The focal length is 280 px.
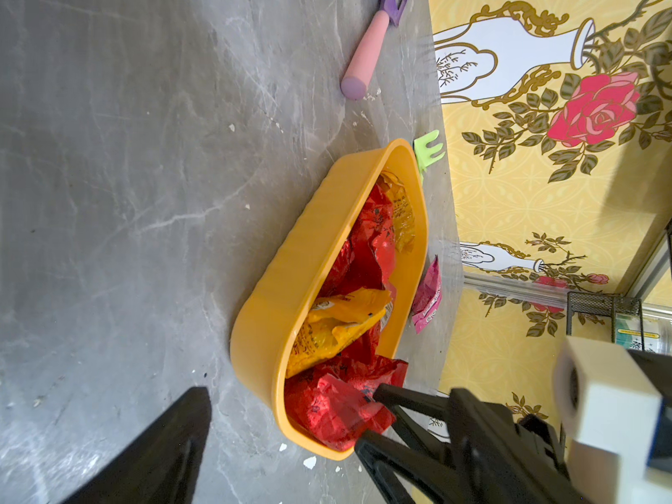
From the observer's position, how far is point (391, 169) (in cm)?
28.8

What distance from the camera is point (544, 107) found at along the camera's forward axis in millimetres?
516

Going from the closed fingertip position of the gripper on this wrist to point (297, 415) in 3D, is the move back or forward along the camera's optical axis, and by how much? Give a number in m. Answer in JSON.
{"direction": "forward", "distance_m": 0.092}

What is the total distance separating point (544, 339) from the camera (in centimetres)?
84.2

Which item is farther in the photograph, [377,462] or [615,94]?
[615,94]

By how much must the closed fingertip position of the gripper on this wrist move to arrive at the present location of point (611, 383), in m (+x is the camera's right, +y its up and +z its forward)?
(0.109, 0.001, 0.017)

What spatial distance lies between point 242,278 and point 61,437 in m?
0.117

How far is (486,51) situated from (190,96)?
0.524 m

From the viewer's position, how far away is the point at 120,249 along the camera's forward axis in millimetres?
139

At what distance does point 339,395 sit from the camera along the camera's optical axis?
0.583ft

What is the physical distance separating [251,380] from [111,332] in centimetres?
8.1

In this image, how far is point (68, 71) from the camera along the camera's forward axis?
114 millimetres

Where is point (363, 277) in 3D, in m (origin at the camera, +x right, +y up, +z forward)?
(0.020, -0.018, 0.212)

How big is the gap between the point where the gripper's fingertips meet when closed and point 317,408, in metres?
0.095

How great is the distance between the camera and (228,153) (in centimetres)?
18.2

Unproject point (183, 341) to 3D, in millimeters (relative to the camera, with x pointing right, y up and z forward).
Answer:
(-96, -52, 173)

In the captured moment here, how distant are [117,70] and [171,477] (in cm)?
16.1

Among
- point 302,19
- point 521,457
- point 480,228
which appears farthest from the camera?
point 480,228

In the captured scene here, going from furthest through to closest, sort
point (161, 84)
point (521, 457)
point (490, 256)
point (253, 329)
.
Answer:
point (490, 256) > point (253, 329) > point (161, 84) > point (521, 457)

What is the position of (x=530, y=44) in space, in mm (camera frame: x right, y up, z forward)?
(307, 309, 454)

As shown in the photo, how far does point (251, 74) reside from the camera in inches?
7.47

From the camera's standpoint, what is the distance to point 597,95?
47.2 cm

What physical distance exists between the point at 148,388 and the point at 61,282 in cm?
7.3

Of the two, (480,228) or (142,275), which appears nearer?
(142,275)

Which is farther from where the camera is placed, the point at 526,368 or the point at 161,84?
the point at 526,368

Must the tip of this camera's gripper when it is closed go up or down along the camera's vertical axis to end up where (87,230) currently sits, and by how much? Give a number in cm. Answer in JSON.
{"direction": "up", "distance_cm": 5.8}

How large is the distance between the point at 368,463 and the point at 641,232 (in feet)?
2.615
